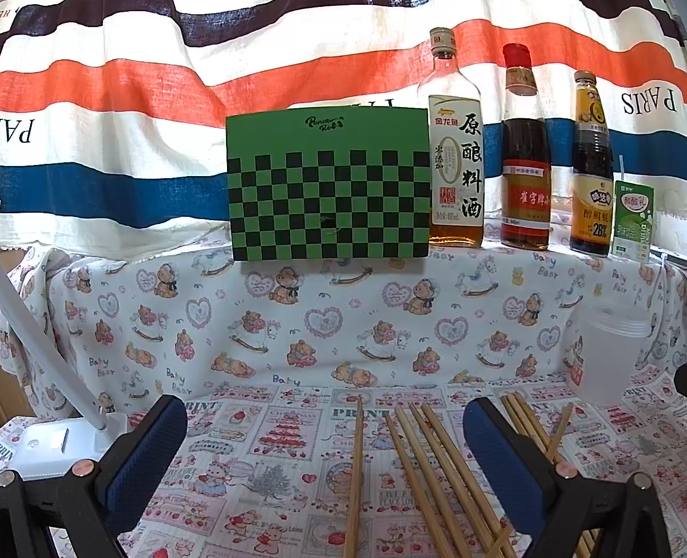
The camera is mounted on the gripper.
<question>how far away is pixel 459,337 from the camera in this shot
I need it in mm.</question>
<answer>321 mm or so.</answer>
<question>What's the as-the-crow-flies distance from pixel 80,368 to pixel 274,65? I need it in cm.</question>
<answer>About 42.6 cm apart.</answer>
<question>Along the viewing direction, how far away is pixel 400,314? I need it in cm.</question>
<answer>Estimated at 31.5 cm.</answer>
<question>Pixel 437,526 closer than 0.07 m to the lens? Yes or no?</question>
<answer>No.</answer>
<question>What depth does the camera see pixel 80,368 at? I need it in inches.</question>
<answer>Maybe 11.8 in.</answer>
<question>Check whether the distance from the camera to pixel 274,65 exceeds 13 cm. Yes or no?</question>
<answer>Yes.</answer>
